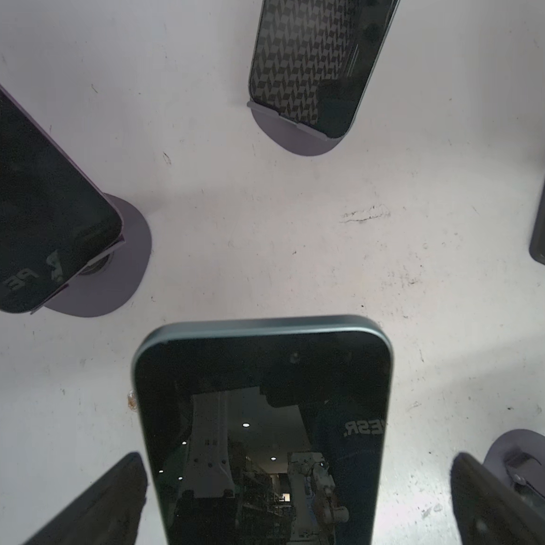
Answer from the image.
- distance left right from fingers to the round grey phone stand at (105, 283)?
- left: 12.6 cm
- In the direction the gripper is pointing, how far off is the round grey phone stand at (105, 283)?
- 13.6 cm
